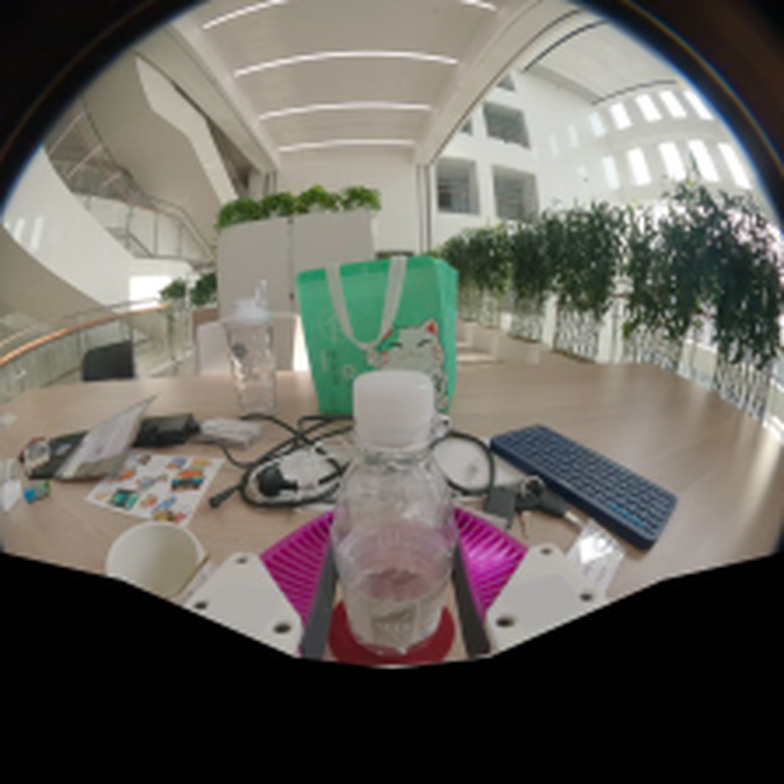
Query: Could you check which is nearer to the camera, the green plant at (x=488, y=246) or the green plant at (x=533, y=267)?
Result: green plant at (x=533, y=267)
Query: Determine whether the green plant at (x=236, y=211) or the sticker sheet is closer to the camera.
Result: sticker sheet
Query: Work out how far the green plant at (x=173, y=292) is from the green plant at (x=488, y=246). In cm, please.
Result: 384.7
